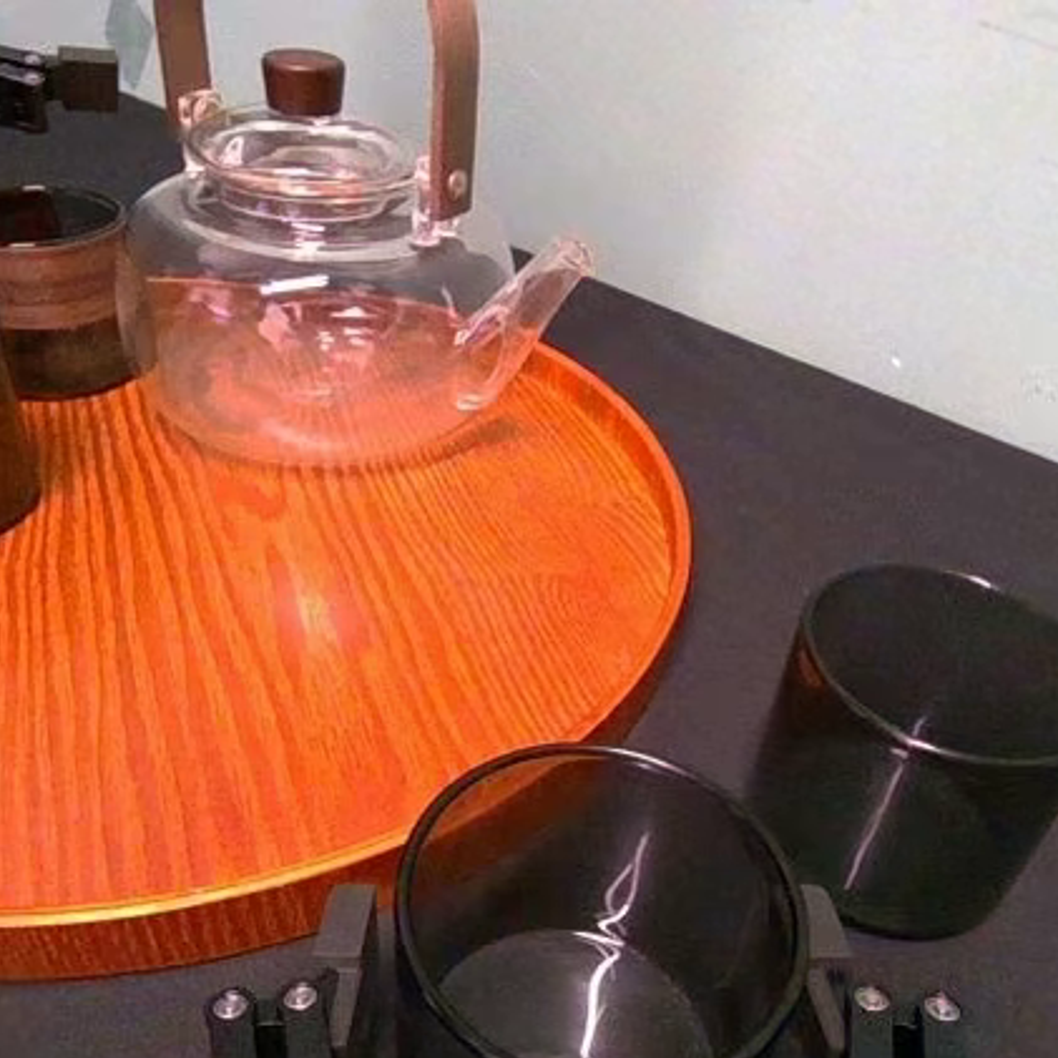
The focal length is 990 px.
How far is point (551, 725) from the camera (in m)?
0.26
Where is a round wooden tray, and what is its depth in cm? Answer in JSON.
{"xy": [104, 740], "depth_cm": 24.2}
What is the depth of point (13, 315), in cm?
34.3
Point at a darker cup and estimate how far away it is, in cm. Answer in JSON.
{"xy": [943, 652], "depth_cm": 24.3}
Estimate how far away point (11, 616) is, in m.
0.28
